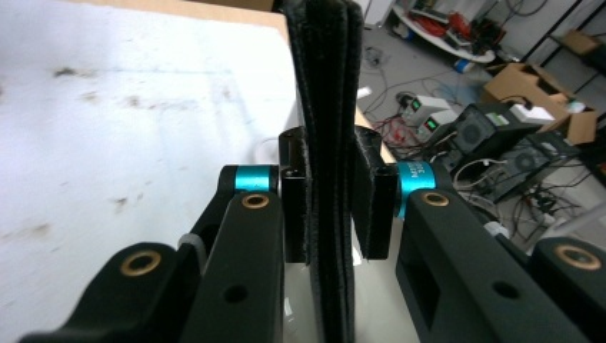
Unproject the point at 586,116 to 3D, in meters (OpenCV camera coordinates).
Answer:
(1.765, -0.339, 1.917)

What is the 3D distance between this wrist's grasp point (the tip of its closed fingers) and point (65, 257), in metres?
0.199

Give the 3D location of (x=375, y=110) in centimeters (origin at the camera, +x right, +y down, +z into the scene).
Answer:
(41.1, -34.2, 176.3)

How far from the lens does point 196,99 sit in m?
0.346

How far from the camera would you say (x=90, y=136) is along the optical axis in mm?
271

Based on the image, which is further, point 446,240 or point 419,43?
point 419,43

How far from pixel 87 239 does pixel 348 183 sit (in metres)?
0.211

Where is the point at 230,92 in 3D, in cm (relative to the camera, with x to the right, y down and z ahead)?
(-8.6, -9.5, 37.2)

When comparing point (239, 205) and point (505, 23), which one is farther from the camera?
point (505, 23)

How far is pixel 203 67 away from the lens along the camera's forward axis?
0.386m

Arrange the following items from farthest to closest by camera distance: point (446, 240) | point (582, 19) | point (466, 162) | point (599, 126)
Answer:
1. point (582, 19)
2. point (599, 126)
3. point (466, 162)
4. point (446, 240)

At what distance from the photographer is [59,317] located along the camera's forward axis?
0.185 meters

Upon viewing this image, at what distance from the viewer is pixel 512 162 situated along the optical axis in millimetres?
1366

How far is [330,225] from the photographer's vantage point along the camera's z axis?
95mm

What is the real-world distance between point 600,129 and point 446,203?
2.782 metres

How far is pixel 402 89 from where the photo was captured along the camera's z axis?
2032 millimetres

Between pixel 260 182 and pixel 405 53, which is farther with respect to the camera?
pixel 405 53

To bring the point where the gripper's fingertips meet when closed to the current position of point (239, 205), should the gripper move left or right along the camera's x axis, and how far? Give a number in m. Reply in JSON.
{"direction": "left", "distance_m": 0.024}

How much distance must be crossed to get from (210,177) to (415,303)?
0.241m

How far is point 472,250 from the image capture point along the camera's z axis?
5.8 cm

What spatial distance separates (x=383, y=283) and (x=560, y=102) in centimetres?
229.5

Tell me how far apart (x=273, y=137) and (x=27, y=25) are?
0.952ft

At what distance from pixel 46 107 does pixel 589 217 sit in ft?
5.780

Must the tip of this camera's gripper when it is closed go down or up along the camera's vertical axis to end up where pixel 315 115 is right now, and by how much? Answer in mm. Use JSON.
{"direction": "up", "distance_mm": 23}

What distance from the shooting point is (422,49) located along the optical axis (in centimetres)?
261.8

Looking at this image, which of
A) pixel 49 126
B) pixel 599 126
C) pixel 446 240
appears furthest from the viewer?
pixel 599 126

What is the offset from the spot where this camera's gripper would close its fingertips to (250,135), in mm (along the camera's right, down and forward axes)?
(-65, -46, 225)
